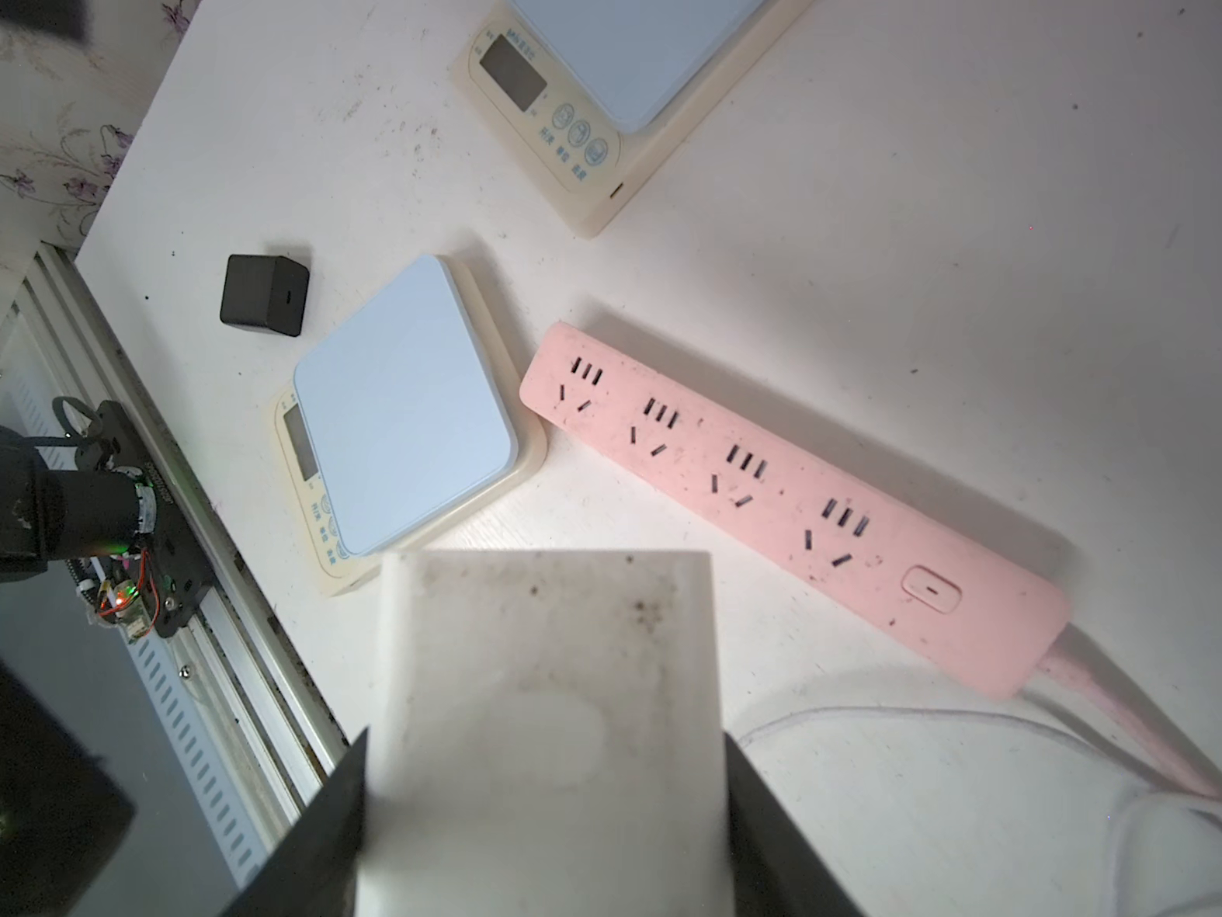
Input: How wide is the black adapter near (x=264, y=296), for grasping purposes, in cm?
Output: ~5.7 cm
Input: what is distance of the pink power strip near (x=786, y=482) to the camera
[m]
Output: ~0.217 m
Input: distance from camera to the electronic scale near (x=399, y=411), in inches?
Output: ~11.5 in
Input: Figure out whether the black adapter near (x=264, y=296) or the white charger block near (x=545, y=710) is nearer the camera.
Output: the white charger block
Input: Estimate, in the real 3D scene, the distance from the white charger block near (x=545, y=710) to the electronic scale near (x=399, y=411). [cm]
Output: ~24.1 cm
